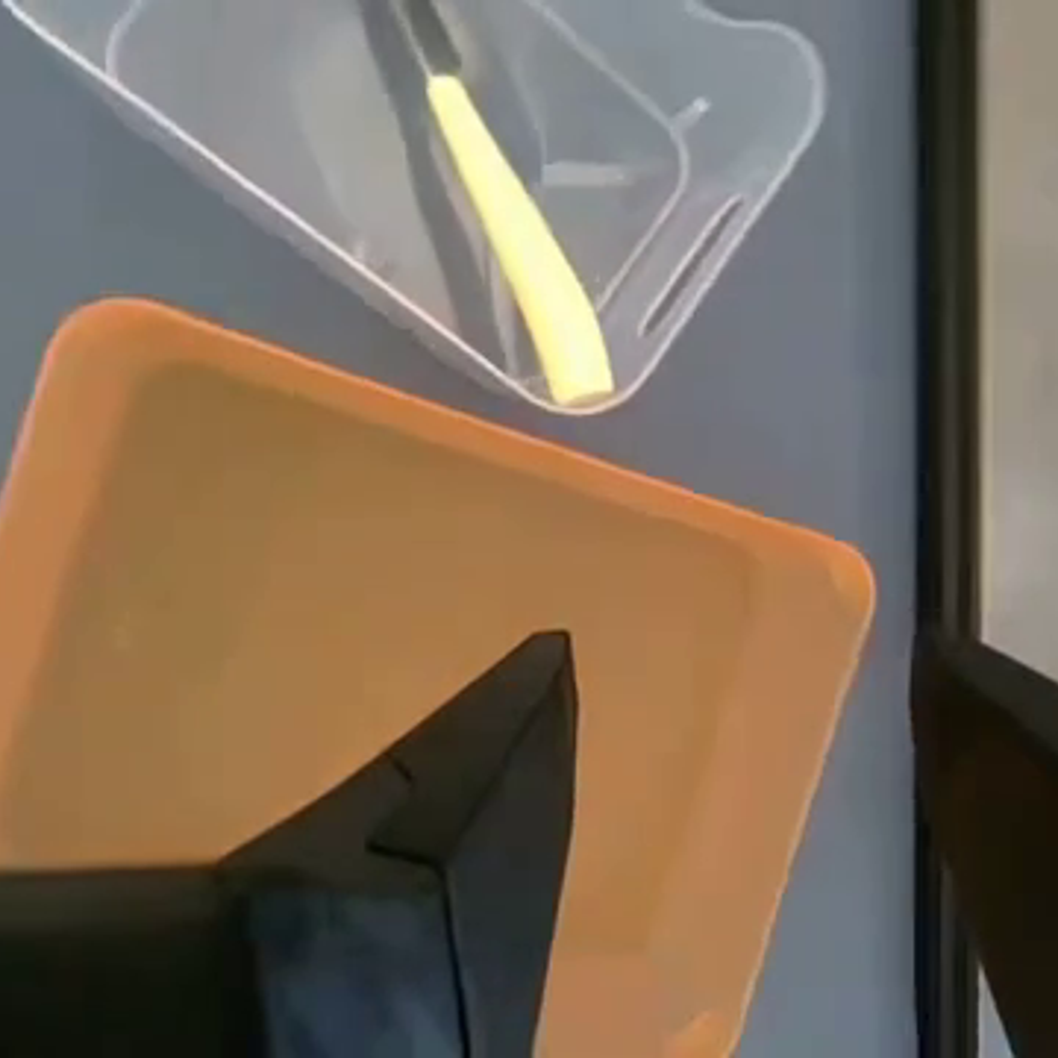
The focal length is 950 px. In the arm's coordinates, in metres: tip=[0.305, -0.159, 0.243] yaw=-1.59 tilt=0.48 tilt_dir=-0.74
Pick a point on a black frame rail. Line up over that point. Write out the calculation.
Black frame rail: at (950, 357)
Spot straight below the gripper: (458, 571)
Gap right in the picture ≈ 0.198 m
Gap up in the picture ≈ 0.086 m
Picture right, in the arm's axes = (cos(yaw), sin(yaw)) = (cos(-1.59), sin(-1.59)) = (-0.019, -1.000)
Picture up, in the arm's axes = (-sin(yaw), cos(yaw)) = (1.000, -0.019)
Move = gap right · picture right + gap up · picture up = 0.198 · (-0.019, -1.000) + 0.086 · (1.000, -0.019) = (0.082, -0.200) m
New position = tip + move = (0.305, -0.159) + (0.082, -0.200) = (0.387, -0.359) m
Length of the move = √(0.082² + (-0.200)²) = 0.216 m
Lined up before the move (within 0.02 m)? 0.216 ≥ 0.02, so no
